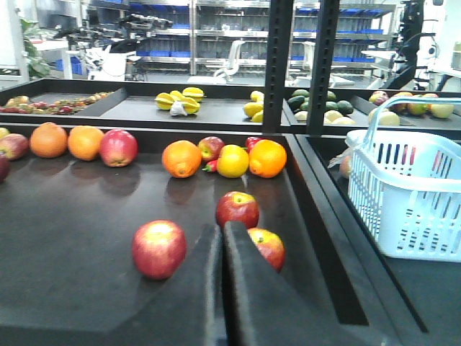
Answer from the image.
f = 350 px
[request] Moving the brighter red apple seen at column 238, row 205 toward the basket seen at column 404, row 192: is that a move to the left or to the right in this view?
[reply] Right.
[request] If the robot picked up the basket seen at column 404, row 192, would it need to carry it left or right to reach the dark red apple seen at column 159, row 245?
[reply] Left.
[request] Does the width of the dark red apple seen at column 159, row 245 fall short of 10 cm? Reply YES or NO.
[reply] YES.
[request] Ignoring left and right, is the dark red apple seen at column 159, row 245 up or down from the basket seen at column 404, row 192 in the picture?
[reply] Down.
